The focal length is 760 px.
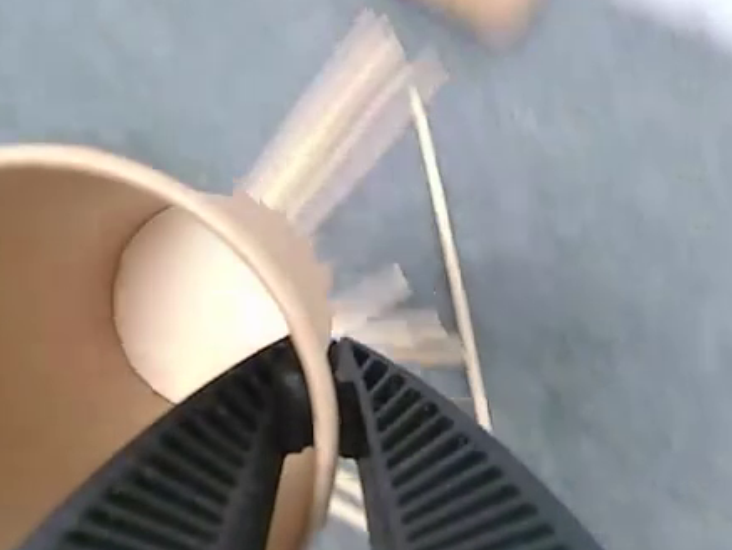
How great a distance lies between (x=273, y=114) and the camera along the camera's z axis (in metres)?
0.40

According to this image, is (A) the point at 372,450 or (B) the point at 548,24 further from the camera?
(B) the point at 548,24

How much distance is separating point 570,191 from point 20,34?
30.3 centimetres

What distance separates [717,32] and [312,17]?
0.831 feet

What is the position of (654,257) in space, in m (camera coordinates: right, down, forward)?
(0.156, -0.010, 0.414)

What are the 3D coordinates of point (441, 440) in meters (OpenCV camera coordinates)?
(0.010, 0.022, 0.105)

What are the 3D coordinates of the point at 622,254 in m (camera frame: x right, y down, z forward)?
(0.137, -0.011, 0.410)

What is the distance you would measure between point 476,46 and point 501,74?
0.02 meters

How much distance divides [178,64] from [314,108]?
0.246 ft

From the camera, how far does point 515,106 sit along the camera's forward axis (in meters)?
0.42

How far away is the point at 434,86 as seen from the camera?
1.361 feet

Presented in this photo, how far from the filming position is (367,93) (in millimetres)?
406

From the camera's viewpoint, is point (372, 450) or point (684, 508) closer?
point (372, 450)

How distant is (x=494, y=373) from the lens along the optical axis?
1.231 ft

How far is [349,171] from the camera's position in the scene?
389 mm

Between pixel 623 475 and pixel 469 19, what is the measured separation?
25.7 centimetres

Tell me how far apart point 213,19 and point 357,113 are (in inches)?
3.74

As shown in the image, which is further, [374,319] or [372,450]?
[374,319]

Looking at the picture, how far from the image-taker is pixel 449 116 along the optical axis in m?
0.41

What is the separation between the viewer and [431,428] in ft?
0.36

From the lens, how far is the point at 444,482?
9.9 cm
